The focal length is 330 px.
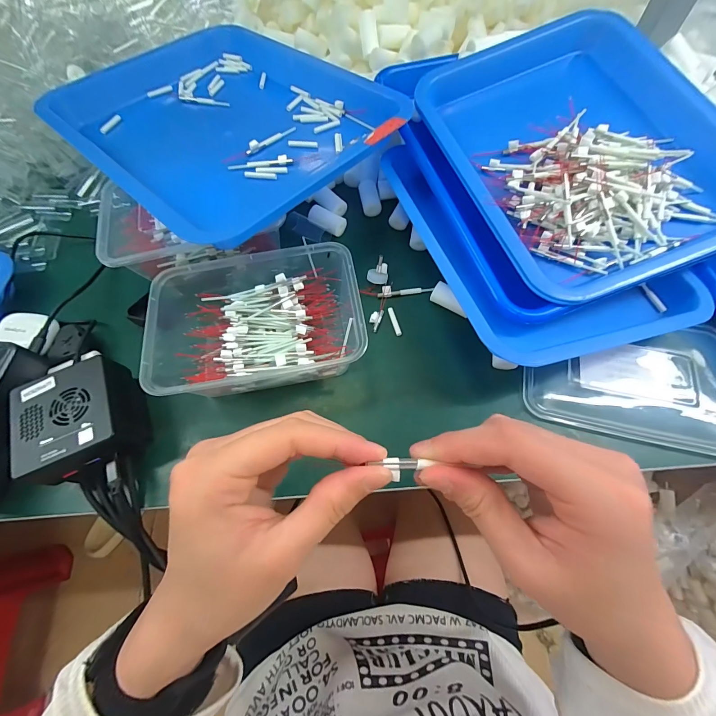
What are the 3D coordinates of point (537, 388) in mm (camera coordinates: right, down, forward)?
(154, 26, 286)

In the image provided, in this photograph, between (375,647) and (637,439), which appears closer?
(637,439)

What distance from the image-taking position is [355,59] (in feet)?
1.337

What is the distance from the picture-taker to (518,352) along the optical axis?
0.808 feet

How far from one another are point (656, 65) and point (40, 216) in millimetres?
671

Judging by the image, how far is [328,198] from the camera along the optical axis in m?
0.385

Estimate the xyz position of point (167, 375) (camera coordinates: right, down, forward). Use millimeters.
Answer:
(-180, 17, 314)

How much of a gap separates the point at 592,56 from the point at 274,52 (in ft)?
1.177

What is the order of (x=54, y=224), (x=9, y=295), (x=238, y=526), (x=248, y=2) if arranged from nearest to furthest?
(x=238, y=526) < (x=9, y=295) < (x=54, y=224) < (x=248, y=2)

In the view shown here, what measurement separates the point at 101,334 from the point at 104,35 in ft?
1.369

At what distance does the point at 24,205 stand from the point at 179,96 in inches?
9.21

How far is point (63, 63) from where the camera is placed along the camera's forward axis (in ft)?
1.377

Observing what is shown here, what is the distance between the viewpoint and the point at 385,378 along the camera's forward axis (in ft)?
1.006

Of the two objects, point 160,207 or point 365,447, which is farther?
point 160,207

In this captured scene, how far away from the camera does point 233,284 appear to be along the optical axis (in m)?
0.325

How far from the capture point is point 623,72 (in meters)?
0.332

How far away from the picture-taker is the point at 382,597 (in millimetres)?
444

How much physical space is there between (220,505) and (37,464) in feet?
0.685

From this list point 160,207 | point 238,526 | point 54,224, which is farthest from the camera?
point 54,224

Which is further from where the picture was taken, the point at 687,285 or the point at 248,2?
the point at 248,2

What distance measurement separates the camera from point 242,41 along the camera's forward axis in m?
0.421

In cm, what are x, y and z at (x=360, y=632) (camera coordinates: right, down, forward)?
(0.2, 29.9, 36.3)

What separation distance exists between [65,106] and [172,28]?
23.1 cm
